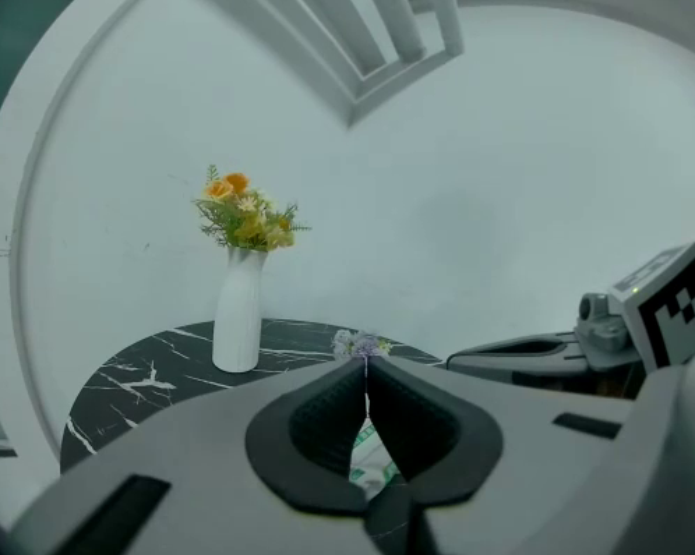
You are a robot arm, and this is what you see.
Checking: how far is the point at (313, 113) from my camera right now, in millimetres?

704 mm.

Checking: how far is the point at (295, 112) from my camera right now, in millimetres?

637 mm.

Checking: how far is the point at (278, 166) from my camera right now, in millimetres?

652 mm.

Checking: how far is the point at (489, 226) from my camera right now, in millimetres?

571 mm.

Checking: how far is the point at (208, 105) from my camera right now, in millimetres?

406 mm.

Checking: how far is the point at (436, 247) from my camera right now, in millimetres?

668 mm.

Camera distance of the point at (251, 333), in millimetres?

391 mm.

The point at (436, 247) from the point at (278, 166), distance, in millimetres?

608 mm.

